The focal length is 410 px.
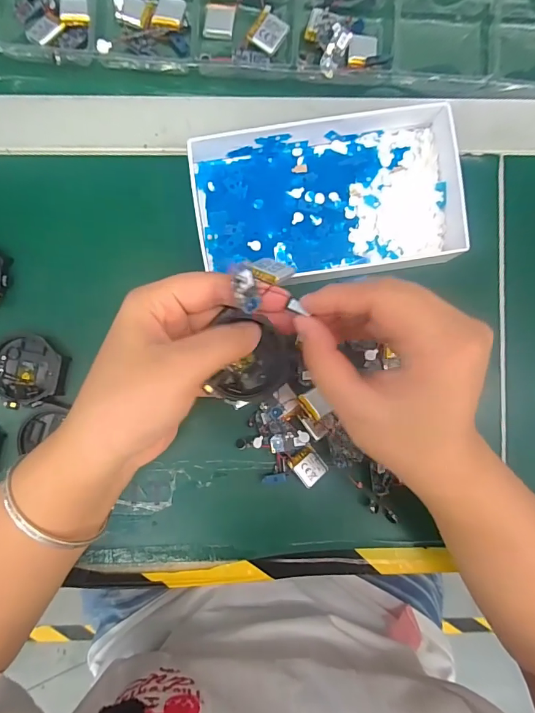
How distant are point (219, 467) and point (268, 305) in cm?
12.8

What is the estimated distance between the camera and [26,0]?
29.2 centimetres

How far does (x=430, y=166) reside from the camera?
311 millimetres

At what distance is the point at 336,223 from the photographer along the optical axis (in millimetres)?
305

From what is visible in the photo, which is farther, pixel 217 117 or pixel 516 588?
pixel 217 117

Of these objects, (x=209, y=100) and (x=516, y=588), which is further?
(x=209, y=100)

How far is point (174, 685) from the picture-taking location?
0.231 meters

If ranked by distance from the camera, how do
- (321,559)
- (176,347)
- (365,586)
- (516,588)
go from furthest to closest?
1. (365,586)
2. (321,559)
3. (516,588)
4. (176,347)

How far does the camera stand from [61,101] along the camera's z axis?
0.949 feet

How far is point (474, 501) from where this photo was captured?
0.772 feet

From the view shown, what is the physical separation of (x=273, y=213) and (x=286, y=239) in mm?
20

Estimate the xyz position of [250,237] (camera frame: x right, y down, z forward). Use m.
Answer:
(-0.015, -0.081, 0.296)

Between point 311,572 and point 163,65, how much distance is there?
1.239 feet

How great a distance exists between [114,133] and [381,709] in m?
0.408

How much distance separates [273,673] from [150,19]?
1.509 feet

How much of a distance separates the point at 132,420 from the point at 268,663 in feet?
0.686

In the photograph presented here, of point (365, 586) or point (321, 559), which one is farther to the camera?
point (365, 586)

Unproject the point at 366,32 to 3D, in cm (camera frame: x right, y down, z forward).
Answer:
(6.8, -23.3, 33.3)

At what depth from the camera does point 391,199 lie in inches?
12.08

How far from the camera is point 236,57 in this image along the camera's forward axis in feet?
1.020

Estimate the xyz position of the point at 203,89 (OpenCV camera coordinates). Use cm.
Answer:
(-5.0, -19.2, 31.4)

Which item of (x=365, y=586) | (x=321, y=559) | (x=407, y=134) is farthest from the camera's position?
(x=365, y=586)

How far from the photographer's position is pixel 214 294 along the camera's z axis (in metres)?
0.215
